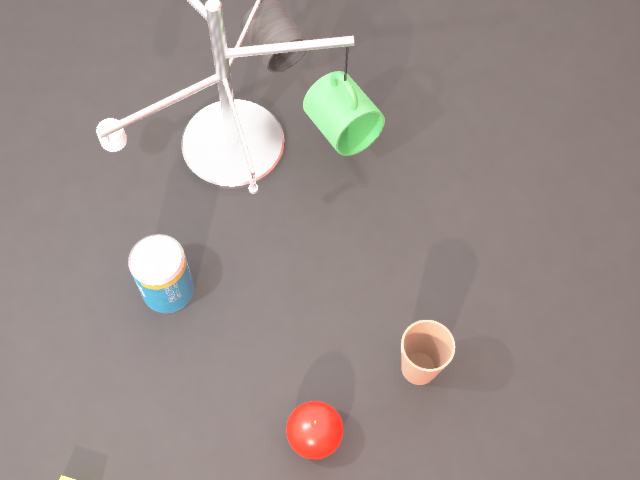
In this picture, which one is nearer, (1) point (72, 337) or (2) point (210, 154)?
(1) point (72, 337)

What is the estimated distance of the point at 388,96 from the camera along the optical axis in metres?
1.347

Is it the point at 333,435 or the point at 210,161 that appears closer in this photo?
the point at 333,435

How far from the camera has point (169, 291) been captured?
1110mm

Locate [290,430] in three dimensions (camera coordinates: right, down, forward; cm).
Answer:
(-3.7, 24.1, 105.8)

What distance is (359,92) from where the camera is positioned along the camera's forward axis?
118.4cm

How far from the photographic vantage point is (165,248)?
3.613 feet

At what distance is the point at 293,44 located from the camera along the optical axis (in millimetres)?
1073

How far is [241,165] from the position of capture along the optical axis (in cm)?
127.0

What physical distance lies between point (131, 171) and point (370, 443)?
54.5 centimetres

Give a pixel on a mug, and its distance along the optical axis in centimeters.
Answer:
(273, 31), 117.8 centimeters

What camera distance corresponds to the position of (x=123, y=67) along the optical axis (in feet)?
4.473

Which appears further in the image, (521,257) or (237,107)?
(237,107)

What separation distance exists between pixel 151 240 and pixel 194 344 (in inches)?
6.36

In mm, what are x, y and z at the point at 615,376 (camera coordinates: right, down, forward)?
(407, 188, 1149)

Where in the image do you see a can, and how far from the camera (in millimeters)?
(161, 273), 1086 millimeters

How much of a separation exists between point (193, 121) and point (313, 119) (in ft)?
0.696

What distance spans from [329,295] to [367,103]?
27.7 centimetres

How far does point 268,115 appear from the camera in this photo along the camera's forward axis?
1310 millimetres
